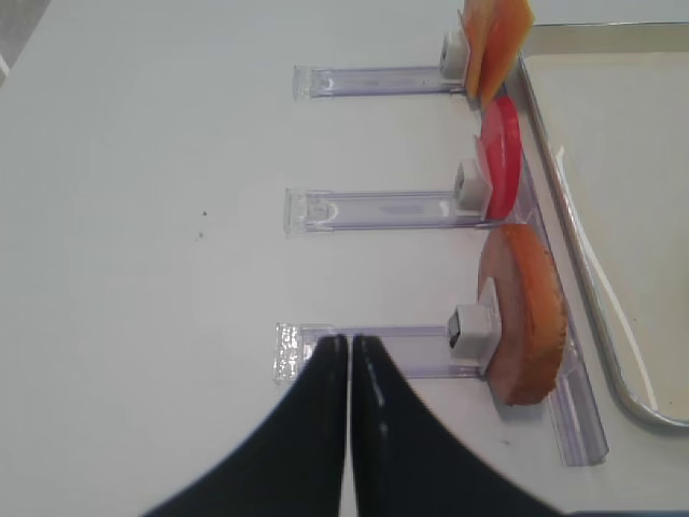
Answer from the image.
distance from the surface at (261, 54) to the surface at (268, 363)? Answer in a sentence.
I'd say 32.4 centimetres.
distance from the surface at (301, 98) to the surface at (493, 24)? Answer in a sentence.
I'd say 17.7 centimetres.
distance from the surface at (255, 37) to the surface at (211, 295)? Answer in a sentence.
I'd say 30.0 centimetres.
Tell me the distance between the camera and the surface at (158, 452). Tell me briefly.
Somewhere near 31.1 centimetres.
Of the two, the surface at (261, 54) and the surface at (493, 24), which one is farther back? Tell me briefly.
The surface at (261, 54).
Could you estimate how far the surface at (268, 363) is from the camera? Answer in a sentence.
I'd estimate 33.7 centimetres.
